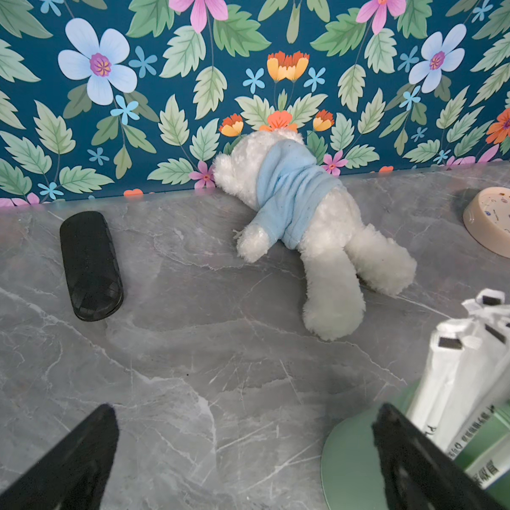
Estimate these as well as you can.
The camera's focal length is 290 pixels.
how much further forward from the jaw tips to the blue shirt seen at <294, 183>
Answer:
Along the tool axis, the blue shirt seen at <294, 183> sits beyond the tool tip by 30.7 cm.
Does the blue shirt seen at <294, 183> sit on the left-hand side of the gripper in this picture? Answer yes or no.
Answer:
no
